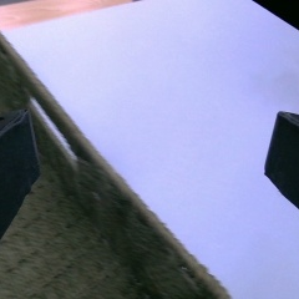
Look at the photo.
Query: How far does the white bench at pixel <172, 112> lie from the point of view of this shot?
Result: 35.9 cm
Query: I'd like the distance from the camera to the green basket at pixel <79, 243>.
Result: 23.2 cm
Query: pixel <151, 135> or pixel <46, 284> nearer to camera
Result: Pixel <46, 284>
Query: Would you say pixel <50, 143> or pixel <248, 241> is farther from the camera?
Result: Pixel <248, 241>
Query: Say the depth of pixel <166, 135>.
Result: 33.2 cm
Query: distance camera pixel <47, 45>
Result: 38.3 cm
Query: Based on this photo, what's the distance between the green basket at pixel <79, 243> and the white bench at pixel <172, 112>?
Result: 20.3 cm
Query: For this image, determine the depth of pixel <267, 31>.
Result: 56.7 cm
